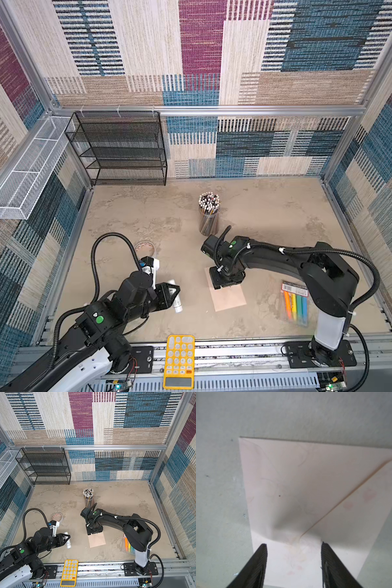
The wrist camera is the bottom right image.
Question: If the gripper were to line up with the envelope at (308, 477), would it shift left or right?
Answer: Right

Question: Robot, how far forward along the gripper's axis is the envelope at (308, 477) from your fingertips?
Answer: ~1.4 centimeters

